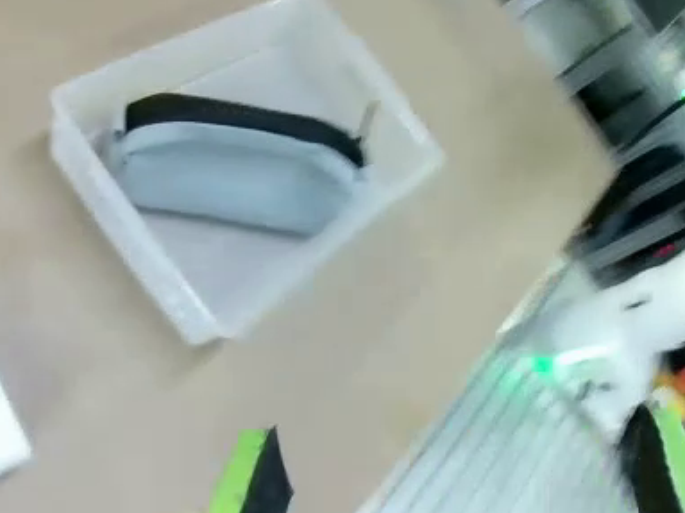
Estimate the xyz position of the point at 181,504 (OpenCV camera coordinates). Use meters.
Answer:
(-0.118, 0.178, 0.436)

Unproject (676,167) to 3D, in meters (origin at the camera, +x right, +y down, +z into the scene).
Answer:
(1.111, -0.297, 1.953)

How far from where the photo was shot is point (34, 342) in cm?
42.0

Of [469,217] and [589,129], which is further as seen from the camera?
[589,129]

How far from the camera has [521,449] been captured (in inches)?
32.47

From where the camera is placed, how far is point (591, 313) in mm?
866

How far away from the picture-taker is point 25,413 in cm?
39.9

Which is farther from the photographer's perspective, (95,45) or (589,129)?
(589,129)

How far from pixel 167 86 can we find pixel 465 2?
0.51 meters

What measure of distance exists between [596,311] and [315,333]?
0.48m

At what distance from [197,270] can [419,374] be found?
227 millimetres

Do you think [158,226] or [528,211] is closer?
[158,226]

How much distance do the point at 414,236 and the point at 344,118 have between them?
137mm

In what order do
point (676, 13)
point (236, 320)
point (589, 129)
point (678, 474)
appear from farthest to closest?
point (676, 13), point (589, 129), point (236, 320), point (678, 474)

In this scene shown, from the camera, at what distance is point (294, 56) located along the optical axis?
0.63 metres

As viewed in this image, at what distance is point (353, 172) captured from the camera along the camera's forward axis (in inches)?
19.98

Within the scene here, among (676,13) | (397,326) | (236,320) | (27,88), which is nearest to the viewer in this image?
(236,320)

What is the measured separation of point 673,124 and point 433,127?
1.17 meters

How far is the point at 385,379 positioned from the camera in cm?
57.4

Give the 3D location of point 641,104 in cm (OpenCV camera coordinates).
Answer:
(98.1, -50.4, 194.9)

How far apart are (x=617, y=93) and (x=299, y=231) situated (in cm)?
181.5

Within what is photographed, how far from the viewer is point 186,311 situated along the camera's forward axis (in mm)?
443

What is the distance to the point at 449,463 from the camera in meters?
0.76
